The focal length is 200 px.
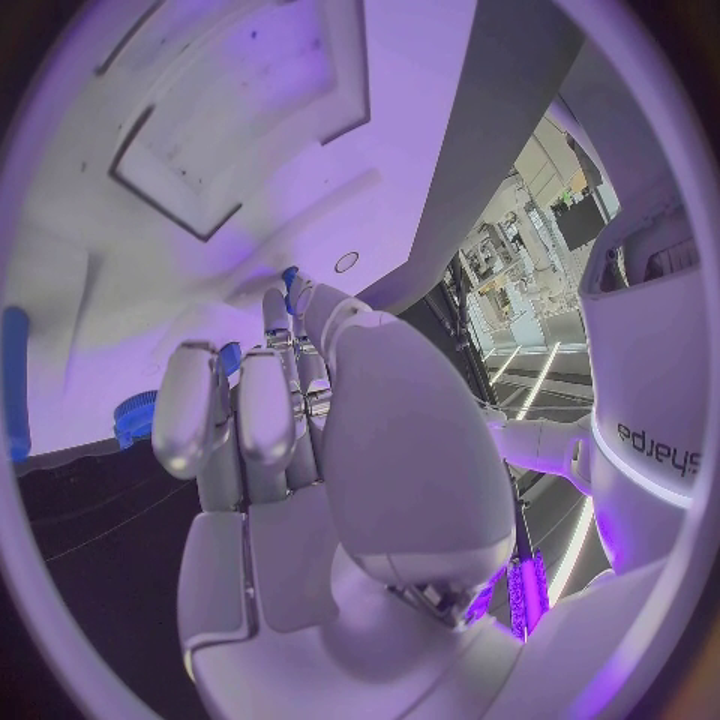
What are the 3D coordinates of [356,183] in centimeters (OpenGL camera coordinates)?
(0.2, 7.7, -9.6)

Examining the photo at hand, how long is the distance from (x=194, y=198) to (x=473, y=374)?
75.6cm

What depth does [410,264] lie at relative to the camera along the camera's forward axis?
0.943 feet

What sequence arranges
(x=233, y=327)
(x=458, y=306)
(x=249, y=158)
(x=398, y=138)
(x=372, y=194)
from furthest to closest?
(x=458, y=306), (x=233, y=327), (x=372, y=194), (x=398, y=138), (x=249, y=158)

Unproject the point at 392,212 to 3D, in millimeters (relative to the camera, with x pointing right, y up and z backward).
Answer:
(30, 92, -142)

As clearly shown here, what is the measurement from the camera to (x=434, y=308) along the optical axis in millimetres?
676

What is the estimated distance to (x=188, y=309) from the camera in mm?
97

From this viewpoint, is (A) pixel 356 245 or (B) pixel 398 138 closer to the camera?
(B) pixel 398 138

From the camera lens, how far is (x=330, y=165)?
77 millimetres

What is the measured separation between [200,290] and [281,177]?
0.221ft

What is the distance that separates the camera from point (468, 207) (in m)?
0.211

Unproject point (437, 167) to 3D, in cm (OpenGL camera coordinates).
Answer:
(6.2, 11.4, -11.7)

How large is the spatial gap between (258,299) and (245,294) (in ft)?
0.044

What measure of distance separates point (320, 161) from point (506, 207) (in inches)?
105.38

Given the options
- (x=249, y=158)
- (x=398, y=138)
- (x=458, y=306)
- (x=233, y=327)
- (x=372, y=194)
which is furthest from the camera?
(x=458, y=306)

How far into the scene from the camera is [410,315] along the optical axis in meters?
0.690

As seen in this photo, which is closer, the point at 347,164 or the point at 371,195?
the point at 347,164

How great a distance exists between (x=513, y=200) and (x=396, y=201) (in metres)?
2.591

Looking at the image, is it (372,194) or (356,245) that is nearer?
(372,194)

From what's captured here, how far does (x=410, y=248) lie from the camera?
0.755 ft

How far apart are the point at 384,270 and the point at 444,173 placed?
0.126 m

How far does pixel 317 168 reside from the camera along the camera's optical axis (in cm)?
7.5

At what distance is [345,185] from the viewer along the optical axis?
93 millimetres
